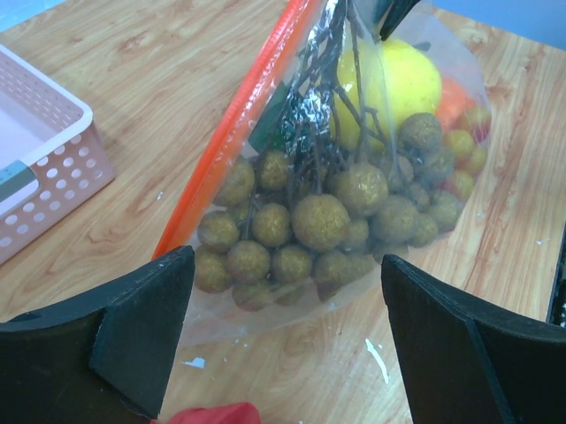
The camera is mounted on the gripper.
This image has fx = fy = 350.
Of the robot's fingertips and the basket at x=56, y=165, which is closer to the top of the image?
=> the basket at x=56, y=165
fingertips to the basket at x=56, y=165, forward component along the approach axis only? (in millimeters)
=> 118 mm
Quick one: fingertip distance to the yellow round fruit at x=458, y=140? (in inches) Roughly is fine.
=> 5 in
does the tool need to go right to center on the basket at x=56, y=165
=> no
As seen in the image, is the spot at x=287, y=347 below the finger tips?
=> yes
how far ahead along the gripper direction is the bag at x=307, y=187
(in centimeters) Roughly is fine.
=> 4 cm
